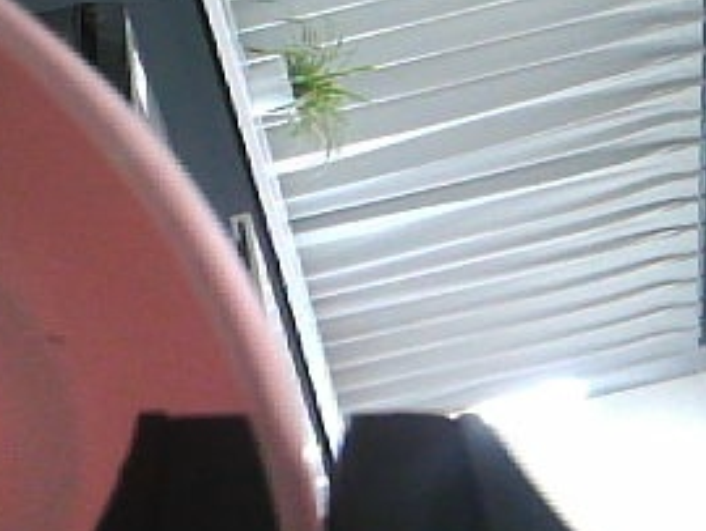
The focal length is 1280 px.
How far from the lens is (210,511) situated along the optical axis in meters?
0.10

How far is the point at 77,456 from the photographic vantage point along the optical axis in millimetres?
157

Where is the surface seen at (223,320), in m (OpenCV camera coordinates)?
(-0.011, 0.004, 0.105)

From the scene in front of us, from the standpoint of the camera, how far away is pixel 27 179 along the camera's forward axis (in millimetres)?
141

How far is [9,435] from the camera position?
16.0 centimetres

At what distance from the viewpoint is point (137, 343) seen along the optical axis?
0.477 feet

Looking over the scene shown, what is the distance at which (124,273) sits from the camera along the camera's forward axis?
0.14m

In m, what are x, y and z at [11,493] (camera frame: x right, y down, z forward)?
(-0.042, 0.028, 0.160)

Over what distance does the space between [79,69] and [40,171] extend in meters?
0.03

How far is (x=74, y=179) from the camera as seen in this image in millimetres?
136

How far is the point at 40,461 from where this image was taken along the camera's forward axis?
159 millimetres

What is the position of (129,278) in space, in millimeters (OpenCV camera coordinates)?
(-25, 1, 141)

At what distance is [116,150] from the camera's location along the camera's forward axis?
107 millimetres
